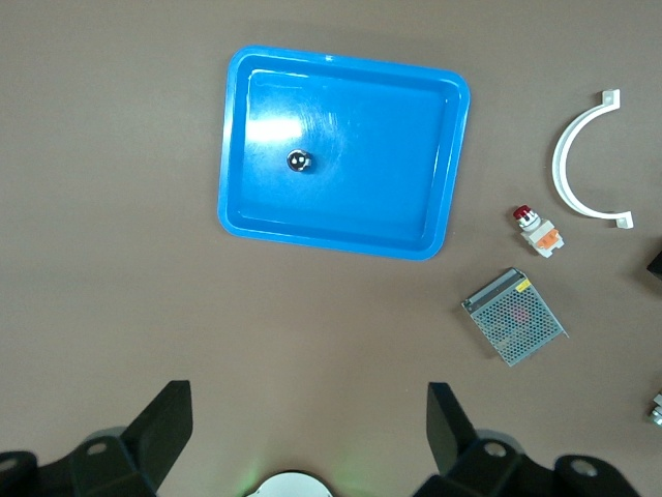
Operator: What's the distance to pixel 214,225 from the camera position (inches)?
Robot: 24.3 in
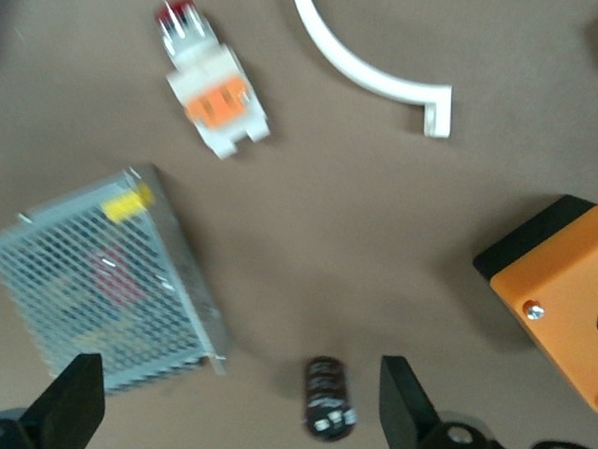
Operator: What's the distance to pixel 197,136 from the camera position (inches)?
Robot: 10.8 in
